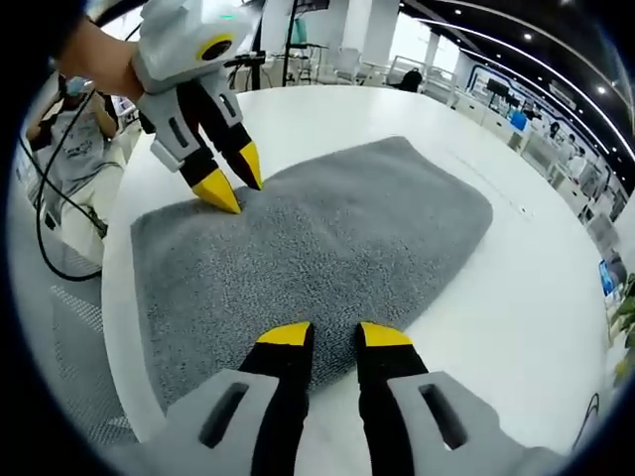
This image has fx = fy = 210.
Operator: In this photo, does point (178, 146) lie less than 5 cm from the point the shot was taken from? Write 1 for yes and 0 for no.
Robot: 0
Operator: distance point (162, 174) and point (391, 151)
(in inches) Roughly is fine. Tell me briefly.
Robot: A straight line from point (162, 174) to point (391, 151) would be 13 in long.
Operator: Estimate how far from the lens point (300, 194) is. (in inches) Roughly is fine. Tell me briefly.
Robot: The estimated depth of point (300, 194) from the camera is 7 in.
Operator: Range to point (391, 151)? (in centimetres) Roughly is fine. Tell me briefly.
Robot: Point (391, 151) has a depth from the camera of 27 cm.
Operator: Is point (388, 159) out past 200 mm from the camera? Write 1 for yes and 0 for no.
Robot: 1
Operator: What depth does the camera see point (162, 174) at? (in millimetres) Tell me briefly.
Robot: From the viewpoint of this photo, point (162, 174) is 216 mm away.
